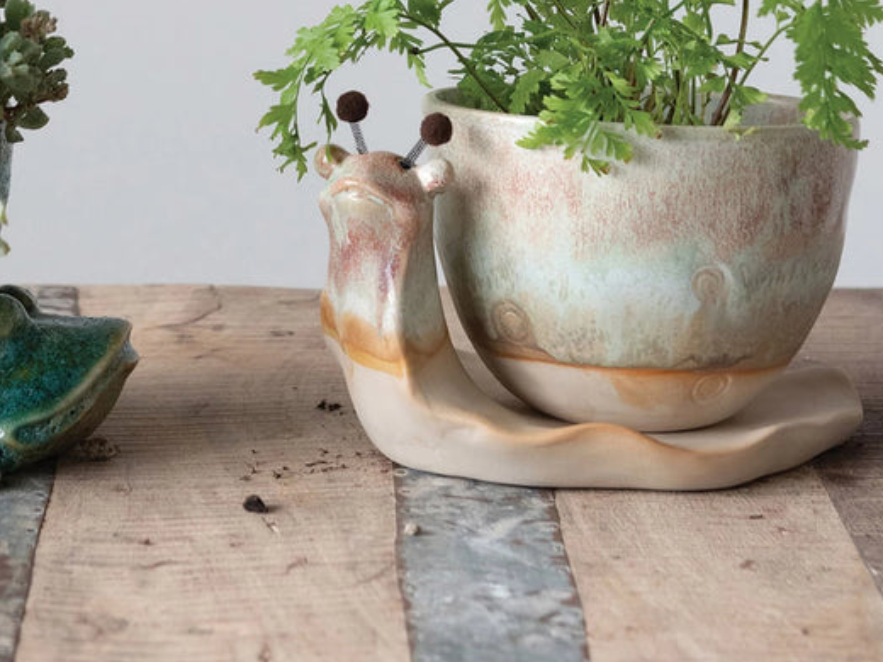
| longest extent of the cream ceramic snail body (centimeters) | 15.7 |
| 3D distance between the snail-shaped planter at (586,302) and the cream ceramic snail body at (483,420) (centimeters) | 5.1 |
